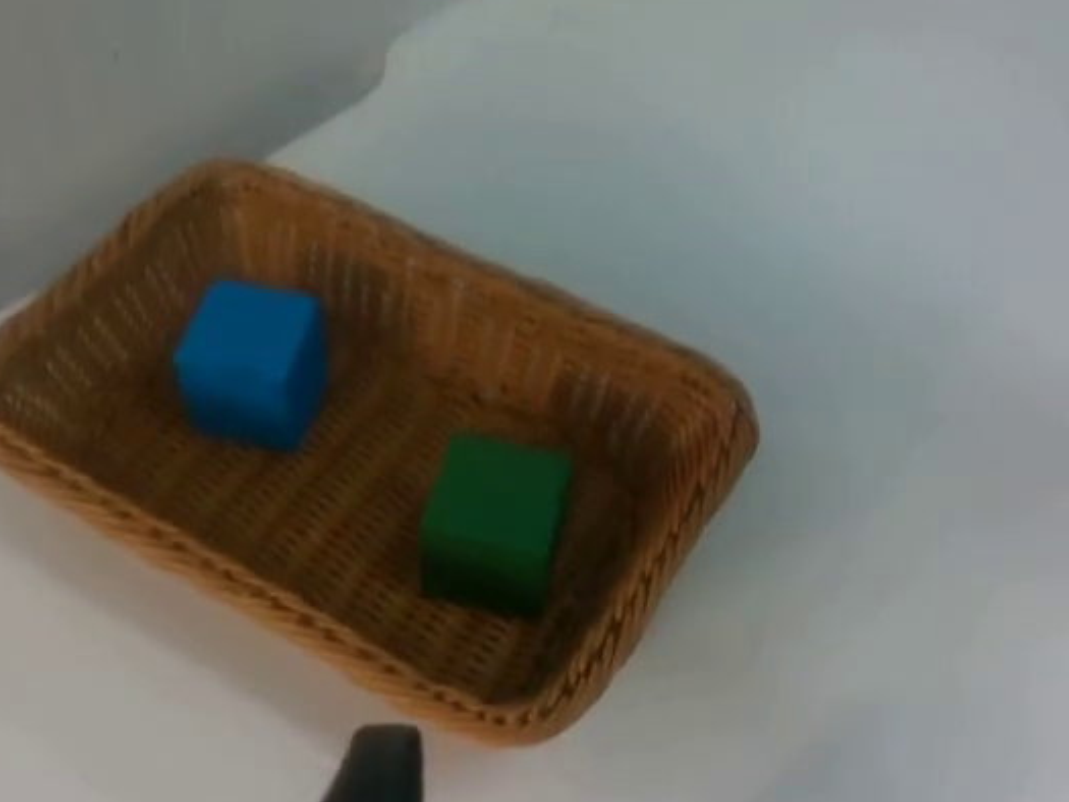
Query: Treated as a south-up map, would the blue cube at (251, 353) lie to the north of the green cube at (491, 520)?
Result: no
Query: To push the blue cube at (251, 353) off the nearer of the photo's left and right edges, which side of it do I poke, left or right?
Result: right
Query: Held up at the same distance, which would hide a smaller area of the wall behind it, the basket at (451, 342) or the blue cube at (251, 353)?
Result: the blue cube
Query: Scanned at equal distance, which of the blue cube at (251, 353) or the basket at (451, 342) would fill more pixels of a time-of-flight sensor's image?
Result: the basket
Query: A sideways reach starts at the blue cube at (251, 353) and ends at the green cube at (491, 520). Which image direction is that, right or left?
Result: right
